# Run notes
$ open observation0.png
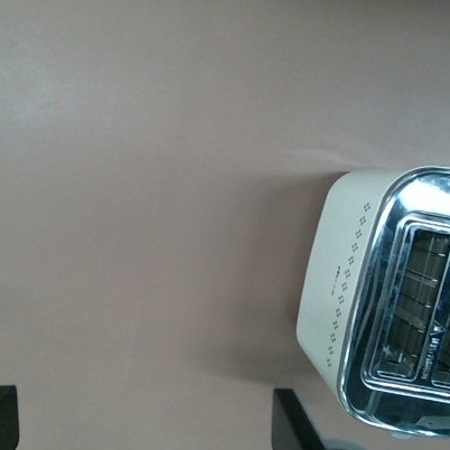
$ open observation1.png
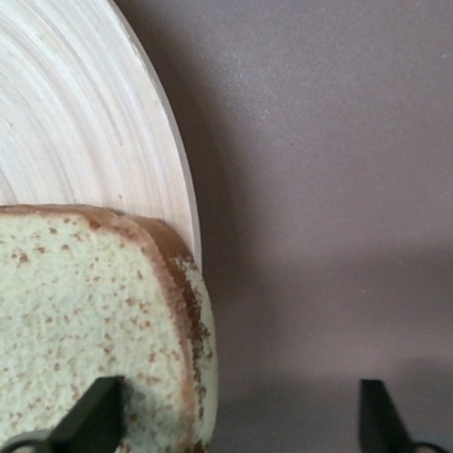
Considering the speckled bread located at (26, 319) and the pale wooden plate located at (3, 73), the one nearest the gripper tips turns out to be the speckled bread.
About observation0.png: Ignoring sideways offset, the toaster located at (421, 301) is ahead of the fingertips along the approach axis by 22.8 cm.
